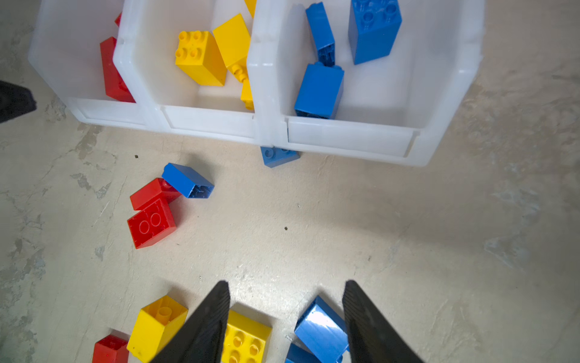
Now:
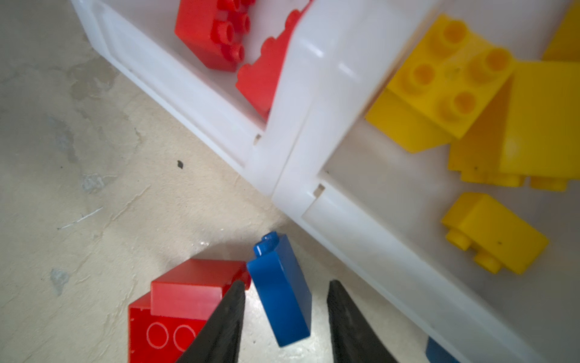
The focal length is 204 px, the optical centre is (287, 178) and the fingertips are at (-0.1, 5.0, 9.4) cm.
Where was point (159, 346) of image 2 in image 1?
[146, 231]
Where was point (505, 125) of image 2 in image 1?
[220, 50]
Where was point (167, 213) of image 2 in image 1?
[138, 182]
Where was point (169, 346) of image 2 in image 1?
[150, 228]
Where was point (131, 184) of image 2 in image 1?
[118, 180]
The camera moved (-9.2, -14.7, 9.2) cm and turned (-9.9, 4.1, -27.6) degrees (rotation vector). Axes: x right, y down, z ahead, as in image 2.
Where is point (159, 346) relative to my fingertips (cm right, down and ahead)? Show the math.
Same point in image 1: (146, 231)
Lens distortion: small
Without the rotation = (146, 231) rotated by (9.9, -4.1, 27.6) degrees = (123, 120)
Shift in y = 120 - 346 = -226 px
Pixels from centre = 120 - 178 = -58 px
Depth = (focal length * move down - pixels from centre * move ahead) / shift = (204 * (-14.7) - (-58) * 9.2) / (-226) = (-2998.8 - (-533.6)) / (-226) = -2465.2 / (-226) = 10.9 cm
Right of the camera ≈ -6.9 cm
Down from the camera ≈ 8.4 cm
Offset = (right, down, depth) - fingertips = (-6.9, 8.4, 10.9) - (-0.1, 5.0, 9.4) = (-6.8, 3.4, 1.5) cm
Would the fingertips close on that exact spot? no
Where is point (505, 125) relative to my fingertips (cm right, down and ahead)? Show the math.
Same point in image 1: (220, 50)
Lens distortion: small
Without the rotation = (220, 50) rotated by (9.9, -4.1, 27.6) degrees = (281, -32)
Shift in x = 281 - 505 = -224 px
Pixels from centre = 281 - 287 = -6 px
Depth = (focal length * move right - pixels from centre * move ahead) / shift = (204 * (-9.2) - (-6) * 9.2) / (-224) = (-1876.8 - (-55.2)) / (-224) = -1821.6 / (-224) = 8.1 cm
Right of the camera = (x - centre x) * depth / focal length = (505 - 287) * 8.1 / 204 = 8.7 cm
Down from the camera = (y - centre y) * depth / focal length = (125 - 178) * 8.1 / 204 = -2.1 cm
Offset = (right, down, depth) - fingertips = (8.7, -2.1, 8.1) - (-0.1, 5.0, 9.4) = (8.8, -7.1, -1.3) cm
Would the fingertips close on that exact spot? no
